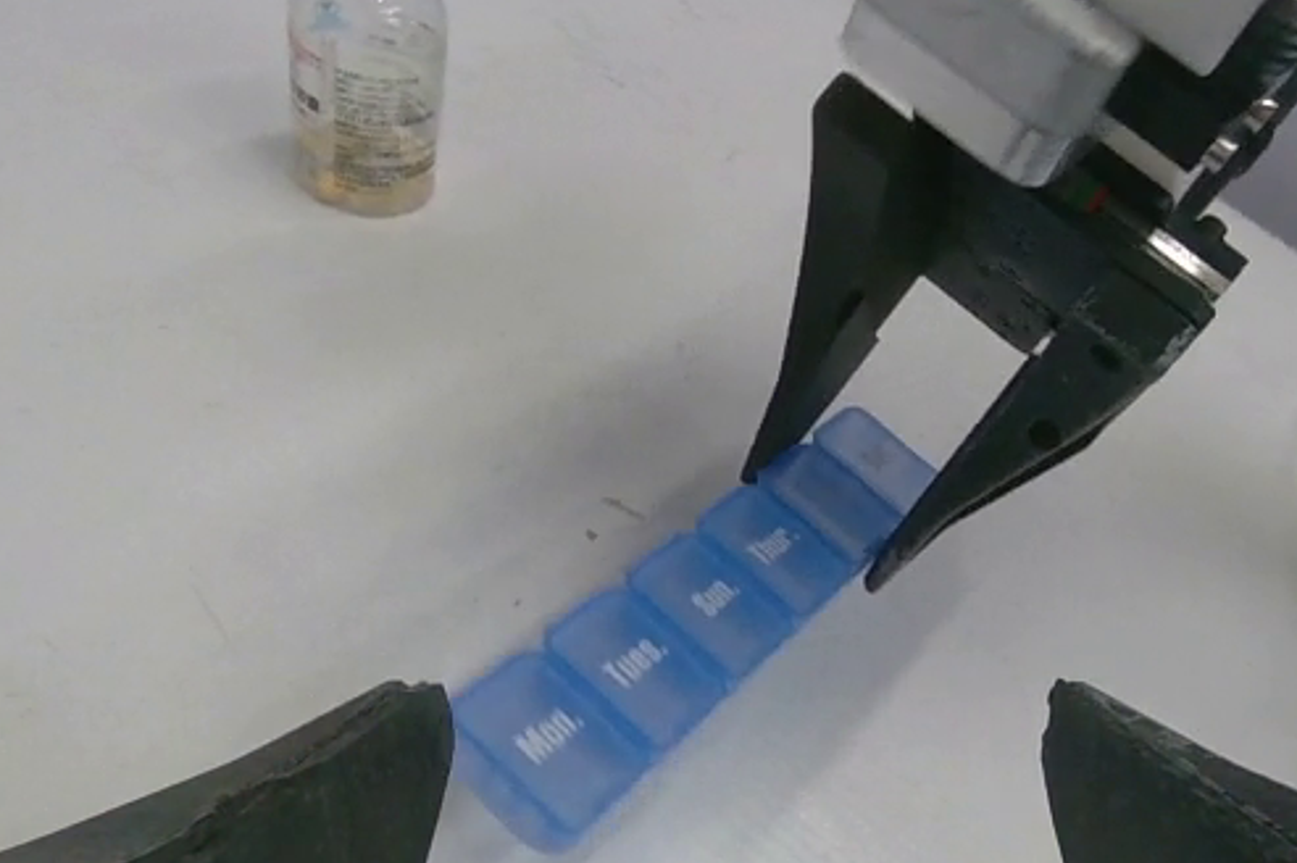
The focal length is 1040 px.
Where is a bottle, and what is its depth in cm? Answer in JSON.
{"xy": [364, 6], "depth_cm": 32.2}
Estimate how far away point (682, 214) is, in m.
0.43
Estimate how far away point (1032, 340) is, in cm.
27.5
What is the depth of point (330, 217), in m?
0.37
